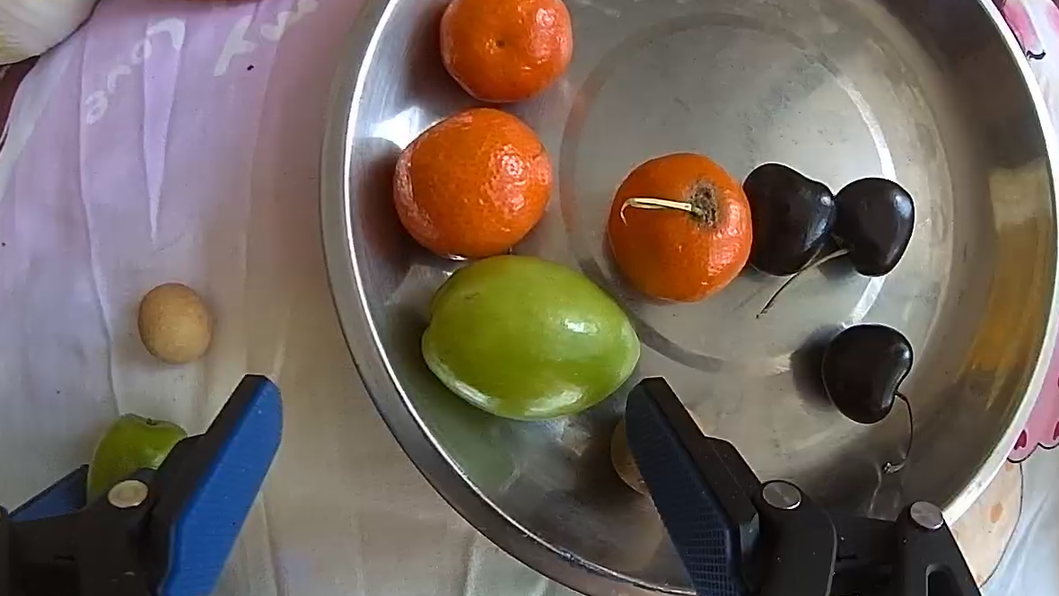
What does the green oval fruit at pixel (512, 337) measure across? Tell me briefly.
Roughly 51 millimeters.
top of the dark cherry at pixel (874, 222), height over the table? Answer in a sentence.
Its top is 21 millimeters up.
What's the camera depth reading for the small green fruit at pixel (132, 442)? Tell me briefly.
Close to 140 millimeters.
